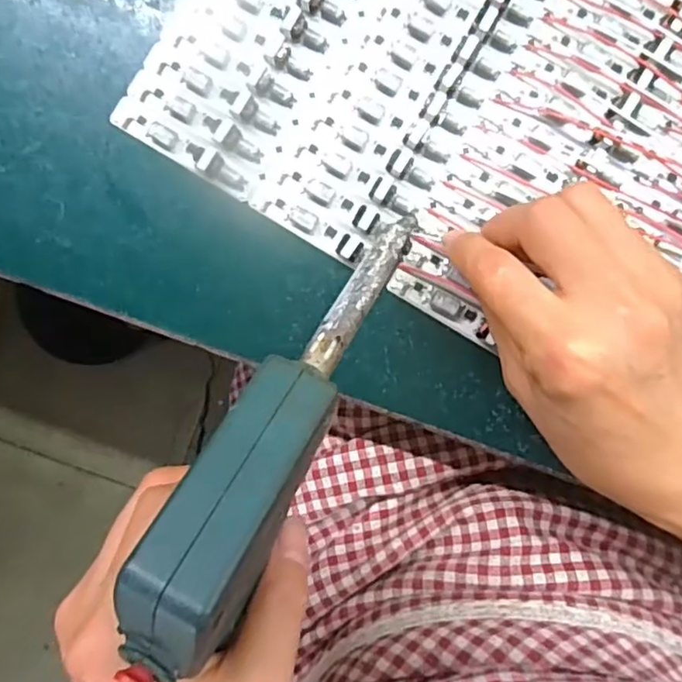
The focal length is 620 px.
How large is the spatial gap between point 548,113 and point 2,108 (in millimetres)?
255

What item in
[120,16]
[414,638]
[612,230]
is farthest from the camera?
[414,638]

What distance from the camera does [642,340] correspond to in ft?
0.663

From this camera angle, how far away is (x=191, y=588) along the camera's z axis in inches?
6.41

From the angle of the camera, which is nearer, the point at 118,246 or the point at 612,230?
the point at 612,230

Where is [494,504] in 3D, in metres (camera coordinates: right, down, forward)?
(0.083, 0.085, 0.346)

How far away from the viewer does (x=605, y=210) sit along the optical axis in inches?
8.77

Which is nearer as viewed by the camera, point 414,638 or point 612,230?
point 612,230

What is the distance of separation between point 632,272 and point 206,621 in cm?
16.9

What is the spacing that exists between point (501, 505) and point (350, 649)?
0.359 feet

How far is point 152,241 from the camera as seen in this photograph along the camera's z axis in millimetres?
287

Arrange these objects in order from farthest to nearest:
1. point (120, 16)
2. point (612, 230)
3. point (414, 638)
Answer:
point (414, 638) > point (120, 16) > point (612, 230)

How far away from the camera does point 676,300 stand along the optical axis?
0.695 ft

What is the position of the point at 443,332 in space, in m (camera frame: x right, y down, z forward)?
(0.048, -0.006, 0.292)

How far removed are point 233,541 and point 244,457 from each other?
0.023 meters

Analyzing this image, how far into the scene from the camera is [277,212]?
28.5 centimetres

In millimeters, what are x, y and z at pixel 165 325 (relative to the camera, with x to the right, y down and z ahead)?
(-83, -10, 293)

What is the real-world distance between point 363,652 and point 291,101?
0.898 feet

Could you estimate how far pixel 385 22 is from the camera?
0.276 metres

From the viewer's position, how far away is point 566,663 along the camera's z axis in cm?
30.1

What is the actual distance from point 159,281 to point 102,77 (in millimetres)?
100

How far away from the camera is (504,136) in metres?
0.280

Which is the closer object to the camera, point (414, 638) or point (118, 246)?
point (118, 246)
